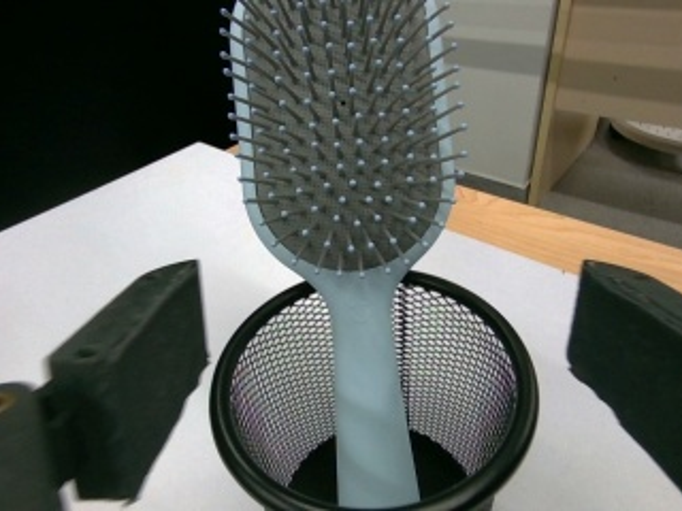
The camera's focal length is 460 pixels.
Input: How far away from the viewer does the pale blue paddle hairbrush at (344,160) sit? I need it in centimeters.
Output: 14.5cm
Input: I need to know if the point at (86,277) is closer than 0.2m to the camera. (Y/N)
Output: N
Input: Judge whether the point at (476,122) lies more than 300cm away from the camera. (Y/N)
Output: N
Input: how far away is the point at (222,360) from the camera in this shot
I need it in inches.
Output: 5.4in
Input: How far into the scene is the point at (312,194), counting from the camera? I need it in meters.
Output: 0.144m
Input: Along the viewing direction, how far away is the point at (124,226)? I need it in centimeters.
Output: 39.3cm
